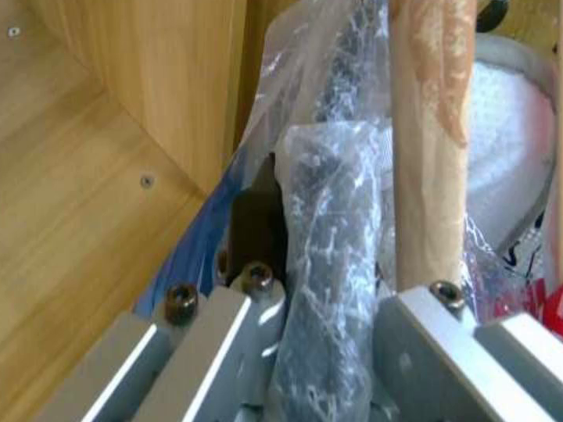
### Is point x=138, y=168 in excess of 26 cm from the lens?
Yep

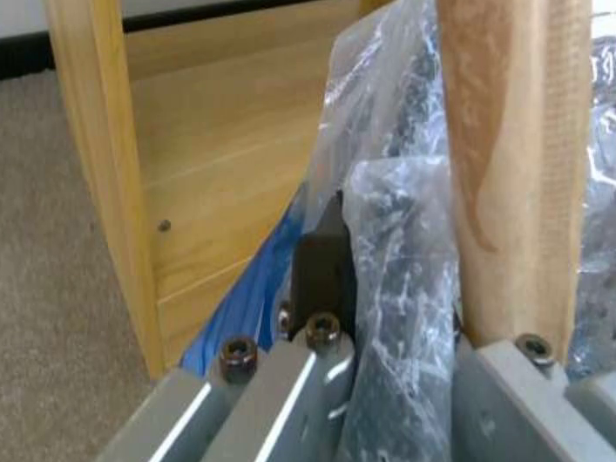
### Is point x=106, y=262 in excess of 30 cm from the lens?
Yep

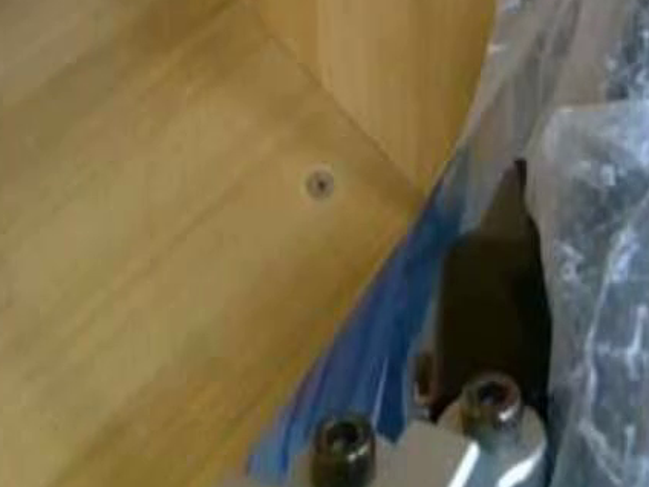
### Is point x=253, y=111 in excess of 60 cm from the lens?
Nope

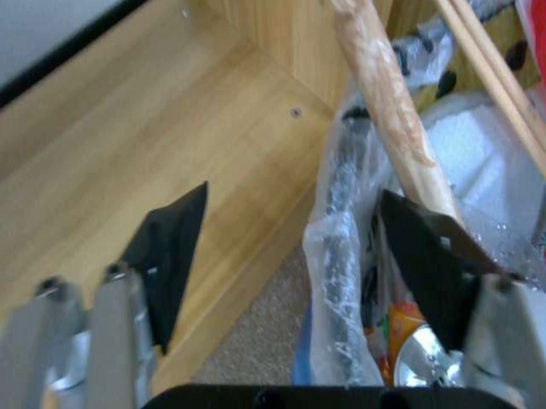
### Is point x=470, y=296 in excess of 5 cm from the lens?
Yep

